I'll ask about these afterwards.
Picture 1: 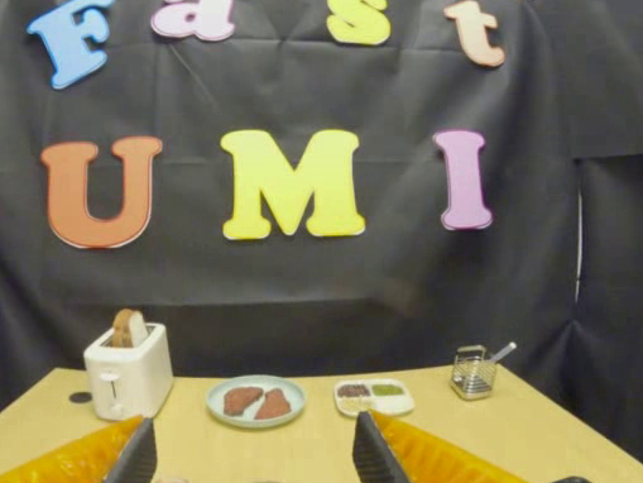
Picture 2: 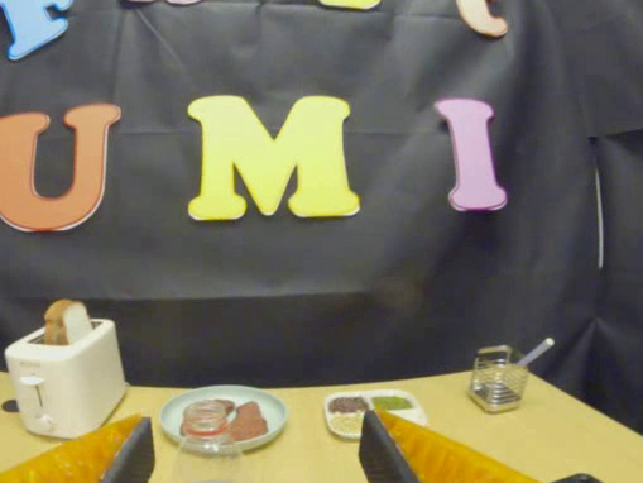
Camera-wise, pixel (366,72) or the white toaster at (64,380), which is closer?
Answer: white toaster at (64,380)
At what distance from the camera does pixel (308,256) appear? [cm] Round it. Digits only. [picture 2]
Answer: 81
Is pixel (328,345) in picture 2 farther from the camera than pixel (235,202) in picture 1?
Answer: no
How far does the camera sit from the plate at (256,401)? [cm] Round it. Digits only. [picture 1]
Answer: 75
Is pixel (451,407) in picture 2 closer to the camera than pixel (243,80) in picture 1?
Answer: yes
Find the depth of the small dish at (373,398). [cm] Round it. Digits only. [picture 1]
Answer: 77
